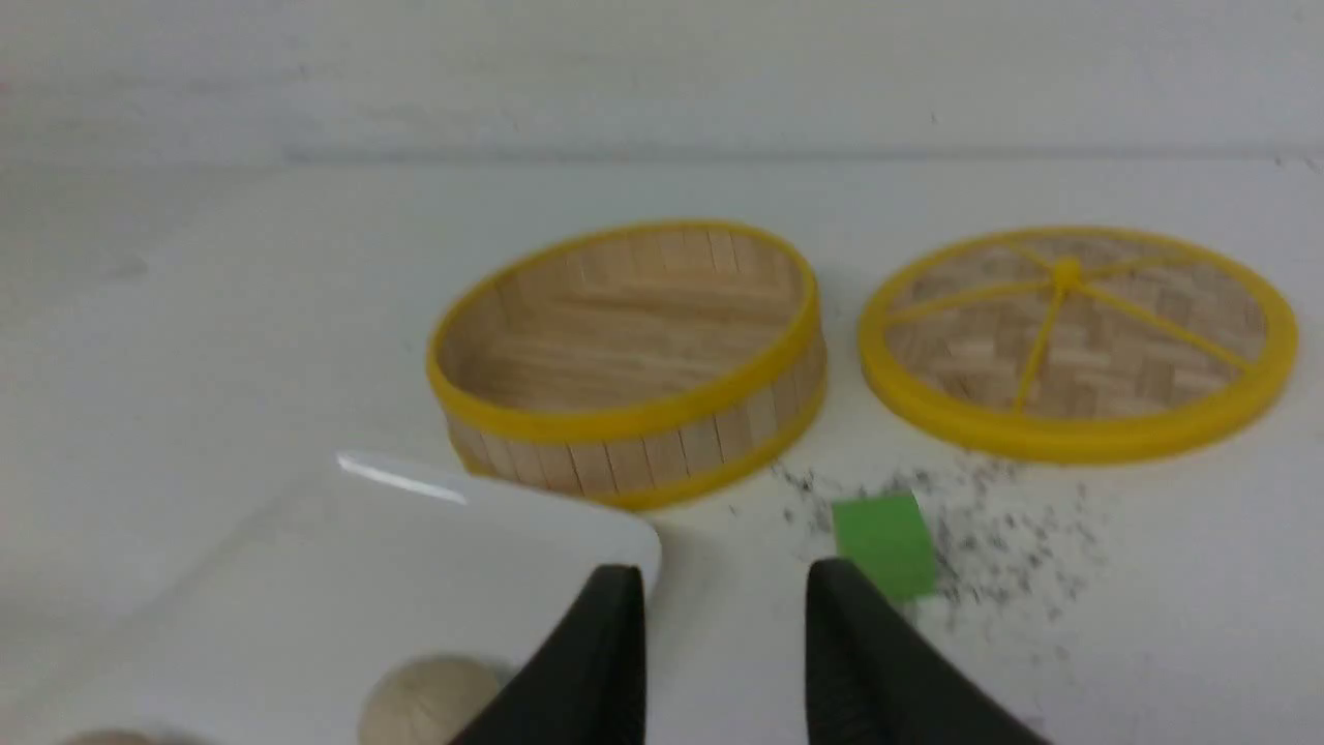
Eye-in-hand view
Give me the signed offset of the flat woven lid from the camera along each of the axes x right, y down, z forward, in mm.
(199, -24, 477)

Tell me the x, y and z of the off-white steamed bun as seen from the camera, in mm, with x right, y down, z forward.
(-93, 112, 342)

